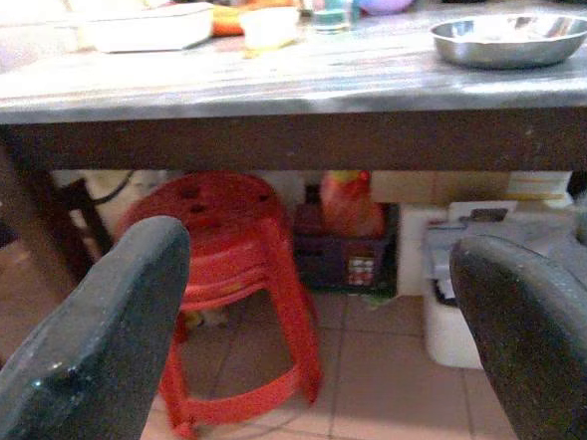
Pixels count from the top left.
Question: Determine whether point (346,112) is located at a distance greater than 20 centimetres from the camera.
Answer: yes

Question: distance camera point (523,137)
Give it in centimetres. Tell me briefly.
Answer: 36.9 centimetres from the camera.

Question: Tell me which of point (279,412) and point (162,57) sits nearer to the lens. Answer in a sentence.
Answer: The closer one is point (162,57).

